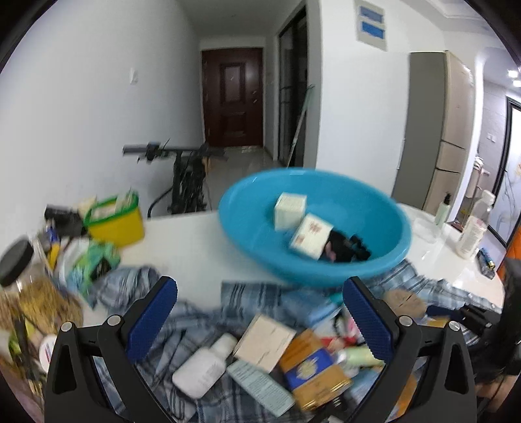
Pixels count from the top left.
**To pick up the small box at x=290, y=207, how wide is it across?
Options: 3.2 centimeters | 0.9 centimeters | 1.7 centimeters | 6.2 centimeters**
6.2 centimeters

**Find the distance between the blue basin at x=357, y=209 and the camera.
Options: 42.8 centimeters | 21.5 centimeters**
42.8 centimeters

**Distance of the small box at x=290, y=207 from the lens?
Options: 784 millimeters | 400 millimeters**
400 millimeters

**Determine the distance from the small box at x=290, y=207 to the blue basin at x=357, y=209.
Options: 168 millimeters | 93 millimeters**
168 millimeters

